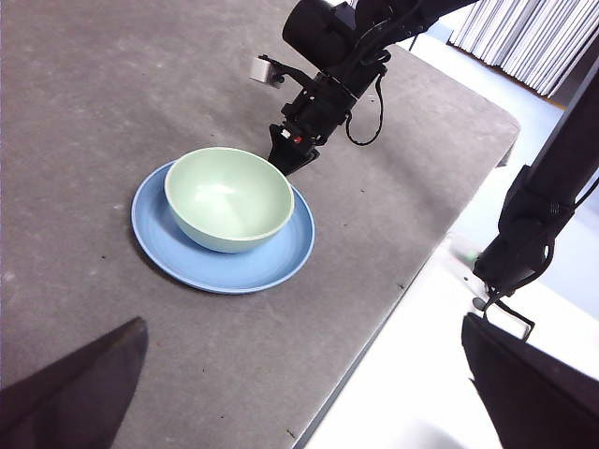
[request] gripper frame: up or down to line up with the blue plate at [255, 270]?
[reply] It's down.
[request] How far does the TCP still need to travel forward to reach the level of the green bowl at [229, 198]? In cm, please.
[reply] Still 38.5 cm.
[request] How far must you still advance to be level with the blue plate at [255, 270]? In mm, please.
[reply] The blue plate at [255, 270]: 308 mm.
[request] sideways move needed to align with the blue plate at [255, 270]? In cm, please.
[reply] 5.7 cm to the left, roughly.
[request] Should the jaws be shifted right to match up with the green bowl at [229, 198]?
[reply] no
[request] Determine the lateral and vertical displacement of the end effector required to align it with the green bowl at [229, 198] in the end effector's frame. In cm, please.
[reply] You'd move 9.4 cm to the left and 7.8 cm down.
